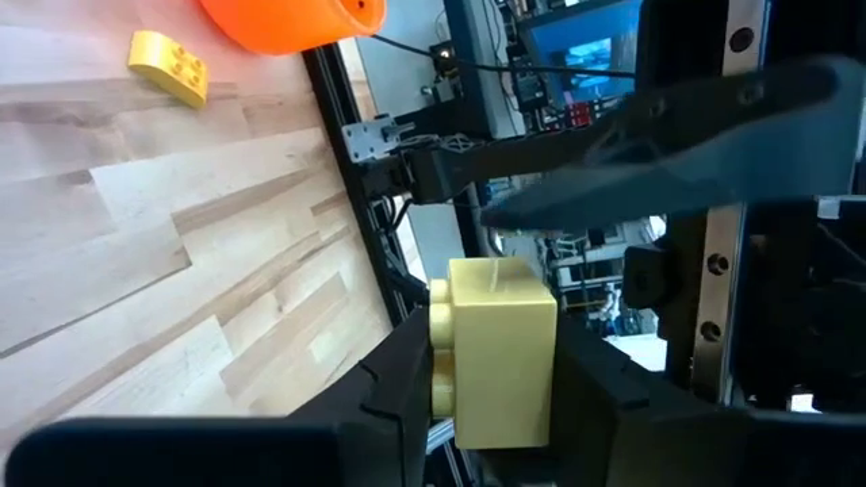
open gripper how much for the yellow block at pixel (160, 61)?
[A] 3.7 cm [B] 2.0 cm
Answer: [A] 3.7 cm
